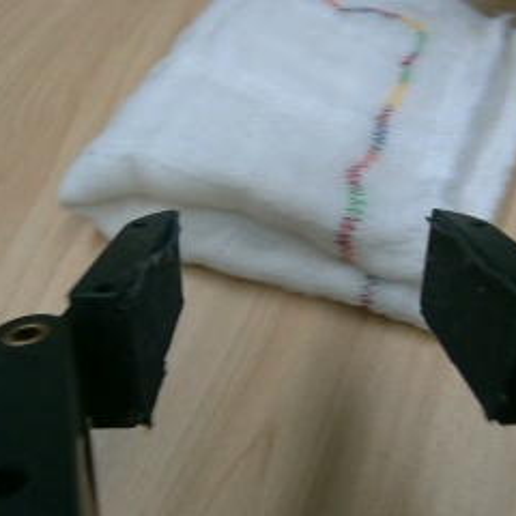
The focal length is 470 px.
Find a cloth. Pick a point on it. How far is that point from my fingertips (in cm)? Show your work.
Where the fingertips would meet: at (314, 266), depth ~ 11.2 cm
Cloth: at (325, 117), depth ~ 16.0 cm
Ahead = object depth - fingertip depth = 16.0 - 11.2 = 4.8 cm
Right of the fingertips ~ 0.8 cm
Down from the fingertips ~ -5.0 cm
Straight-line distance = sqrt(ahead**2 + right**2 + down**2) = sqrt(4.8**2 + 0.8**2 + (-5.0)**2) = 7.0 cm
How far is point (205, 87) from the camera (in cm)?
16.4
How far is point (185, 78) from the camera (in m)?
0.166
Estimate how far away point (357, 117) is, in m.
0.162
